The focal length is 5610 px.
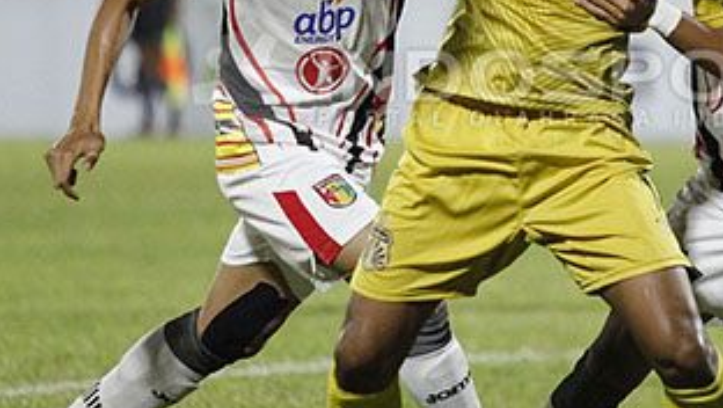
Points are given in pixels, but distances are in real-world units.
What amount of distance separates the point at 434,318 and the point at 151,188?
2069cm

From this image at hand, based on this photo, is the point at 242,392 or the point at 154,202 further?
the point at 154,202

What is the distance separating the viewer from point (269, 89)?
1439 centimetres

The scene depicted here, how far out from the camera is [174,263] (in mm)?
27220

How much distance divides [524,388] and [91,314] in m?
3.94

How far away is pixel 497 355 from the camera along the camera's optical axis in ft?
70.4

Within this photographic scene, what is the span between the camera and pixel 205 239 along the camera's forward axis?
29.3 metres

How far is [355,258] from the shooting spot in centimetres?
1378

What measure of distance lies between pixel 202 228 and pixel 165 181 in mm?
5500

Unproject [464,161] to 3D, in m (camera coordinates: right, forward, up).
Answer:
(0.23, 12.76, 0.10)

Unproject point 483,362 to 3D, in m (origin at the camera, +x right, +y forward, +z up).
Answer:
(0.46, 21.04, -0.60)

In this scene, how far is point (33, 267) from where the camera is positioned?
26693mm

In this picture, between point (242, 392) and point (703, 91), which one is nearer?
point (703, 91)

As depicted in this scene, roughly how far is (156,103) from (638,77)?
6845mm

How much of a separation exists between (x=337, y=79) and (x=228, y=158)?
1.16 feet

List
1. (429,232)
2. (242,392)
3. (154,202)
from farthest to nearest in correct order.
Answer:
1. (154,202)
2. (242,392)
3. (429,232)

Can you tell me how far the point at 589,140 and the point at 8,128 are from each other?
97.7 feet

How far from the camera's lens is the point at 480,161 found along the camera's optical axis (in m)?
12.7

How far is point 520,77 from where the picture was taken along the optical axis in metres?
12.9

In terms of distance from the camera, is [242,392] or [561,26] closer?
[561,26]

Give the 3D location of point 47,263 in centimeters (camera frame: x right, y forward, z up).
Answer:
(-151, 2711, -28)

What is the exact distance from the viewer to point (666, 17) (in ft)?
41.3

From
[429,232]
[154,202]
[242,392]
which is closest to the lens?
[429,232]
